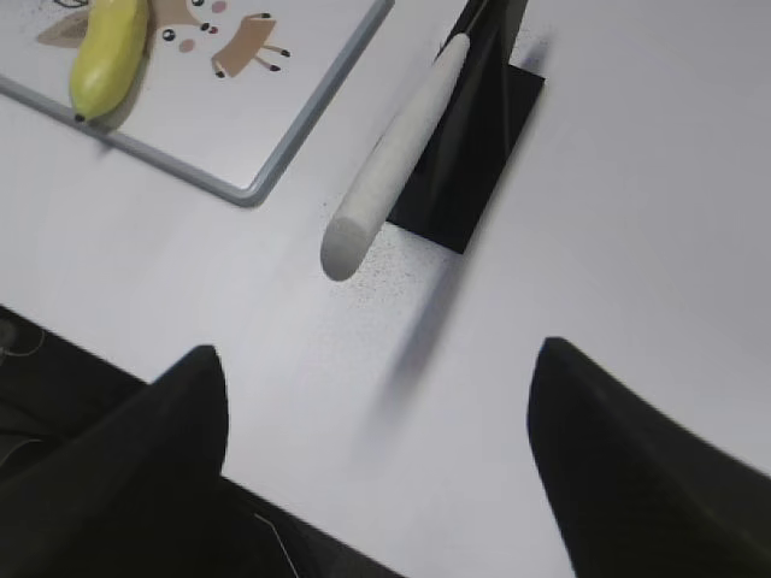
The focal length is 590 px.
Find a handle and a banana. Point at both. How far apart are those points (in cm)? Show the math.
Handle: at (370, 199), depth ≈ 22.9 cm
Banana: at (105, 66), depth ≈ 37.9 cm
Gap in the image plane ≈ 20.0 cm
Depth gap = 37.9 - 22.9 = 15.0 cm
Straight-line distance = √(gap in the image plane² + depth gap²) = √(20.0² + 15.0²) = 25.0 cm
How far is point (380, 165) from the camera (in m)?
0.235
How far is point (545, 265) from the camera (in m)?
0.376
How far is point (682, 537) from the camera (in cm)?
6.6
